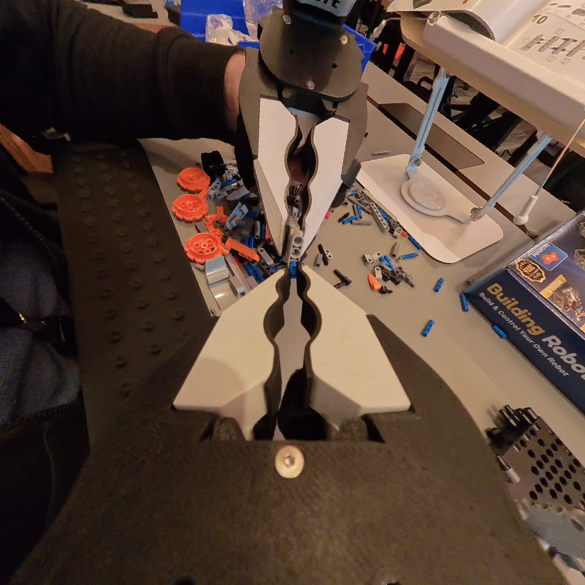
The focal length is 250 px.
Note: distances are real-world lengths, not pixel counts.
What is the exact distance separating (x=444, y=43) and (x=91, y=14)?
0.36 metres

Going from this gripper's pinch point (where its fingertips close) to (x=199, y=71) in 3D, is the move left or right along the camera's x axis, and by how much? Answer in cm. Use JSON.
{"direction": "left", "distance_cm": 9.2}

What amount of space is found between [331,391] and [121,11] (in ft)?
2.78

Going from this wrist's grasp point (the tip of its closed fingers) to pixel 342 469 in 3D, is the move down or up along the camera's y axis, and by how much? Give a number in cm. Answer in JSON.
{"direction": "down", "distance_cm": 5.0}

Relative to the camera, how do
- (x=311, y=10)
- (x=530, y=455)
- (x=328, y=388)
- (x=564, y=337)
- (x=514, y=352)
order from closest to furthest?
(x=328, y=388) → (x=311, y=10) → (x=530, y=455) → (x=564, y=337) → (x=514, y=352)

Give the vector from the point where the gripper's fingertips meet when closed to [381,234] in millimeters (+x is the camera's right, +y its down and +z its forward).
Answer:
(122, -65, 186)

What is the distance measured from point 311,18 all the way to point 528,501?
0.35 m

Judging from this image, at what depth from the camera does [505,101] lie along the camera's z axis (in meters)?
0.24

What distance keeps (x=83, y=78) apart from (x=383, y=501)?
1.308 feet

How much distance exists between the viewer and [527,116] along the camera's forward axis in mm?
234

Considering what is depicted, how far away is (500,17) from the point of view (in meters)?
0.23

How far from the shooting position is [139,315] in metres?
0.20

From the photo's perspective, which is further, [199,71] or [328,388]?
[199,71]

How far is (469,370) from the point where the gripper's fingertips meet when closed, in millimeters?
229

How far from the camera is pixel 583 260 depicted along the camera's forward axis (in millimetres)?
282

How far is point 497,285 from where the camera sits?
266mm

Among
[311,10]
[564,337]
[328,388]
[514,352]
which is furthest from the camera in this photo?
[514,352]

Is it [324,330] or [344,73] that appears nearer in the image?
[324,330]

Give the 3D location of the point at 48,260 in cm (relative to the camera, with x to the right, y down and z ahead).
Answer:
(-19.7, -2.5, 19.8)

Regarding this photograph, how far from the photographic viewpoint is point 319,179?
6.73 inches

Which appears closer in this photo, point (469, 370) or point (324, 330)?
point (324, 330)

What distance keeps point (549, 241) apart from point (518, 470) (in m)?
0.26

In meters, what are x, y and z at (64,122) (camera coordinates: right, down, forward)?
(-0.261, -0.194, 0.281)

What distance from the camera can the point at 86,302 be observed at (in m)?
0.20

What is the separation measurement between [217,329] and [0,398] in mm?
160

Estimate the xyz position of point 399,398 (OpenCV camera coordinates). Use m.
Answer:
(0.029, 0.029, 0.066)

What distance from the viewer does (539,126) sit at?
23.0cm
